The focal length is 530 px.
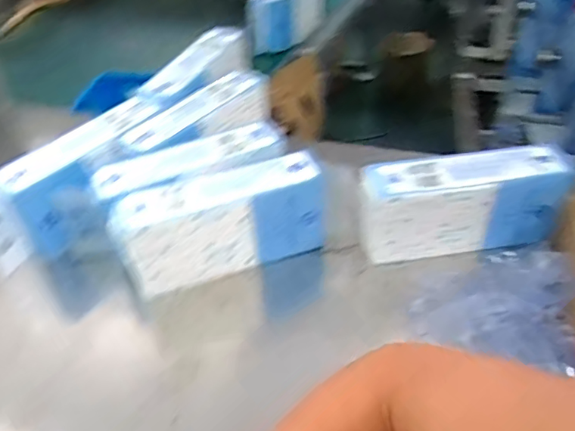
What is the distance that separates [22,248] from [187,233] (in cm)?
32.1

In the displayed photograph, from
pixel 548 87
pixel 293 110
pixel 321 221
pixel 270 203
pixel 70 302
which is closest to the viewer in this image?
pixel 270 203

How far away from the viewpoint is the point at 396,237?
89.6 centimetres

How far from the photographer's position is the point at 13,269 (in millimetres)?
949

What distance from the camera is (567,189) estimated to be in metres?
0.844

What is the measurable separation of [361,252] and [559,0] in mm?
1135

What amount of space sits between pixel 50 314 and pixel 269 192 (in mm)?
575

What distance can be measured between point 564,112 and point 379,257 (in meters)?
1.541

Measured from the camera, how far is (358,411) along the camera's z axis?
36.3 centimetres

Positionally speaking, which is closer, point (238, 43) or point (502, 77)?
point (238, 43)

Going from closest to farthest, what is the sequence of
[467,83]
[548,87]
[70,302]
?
[70,302]
[548,87]
[467,83]

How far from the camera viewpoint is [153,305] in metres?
0.864

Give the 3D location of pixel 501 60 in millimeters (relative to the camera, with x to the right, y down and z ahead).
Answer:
(1039, -753, 2539)

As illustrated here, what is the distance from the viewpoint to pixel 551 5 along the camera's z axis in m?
1.631

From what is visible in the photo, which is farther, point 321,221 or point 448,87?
point 448,87

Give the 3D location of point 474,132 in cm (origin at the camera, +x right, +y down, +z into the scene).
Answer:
(82.1, -36.4, 230.5)

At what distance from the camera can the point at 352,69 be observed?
2456 mm

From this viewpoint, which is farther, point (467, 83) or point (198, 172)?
point (467, 83)

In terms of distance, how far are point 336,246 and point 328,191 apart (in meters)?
0.113

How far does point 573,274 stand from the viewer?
761mm

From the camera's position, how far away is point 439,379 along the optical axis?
0.341 metres

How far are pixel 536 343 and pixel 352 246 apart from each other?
0.329 m

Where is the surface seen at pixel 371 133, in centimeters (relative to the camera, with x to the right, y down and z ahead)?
(42.3, -41.5, 268.6)
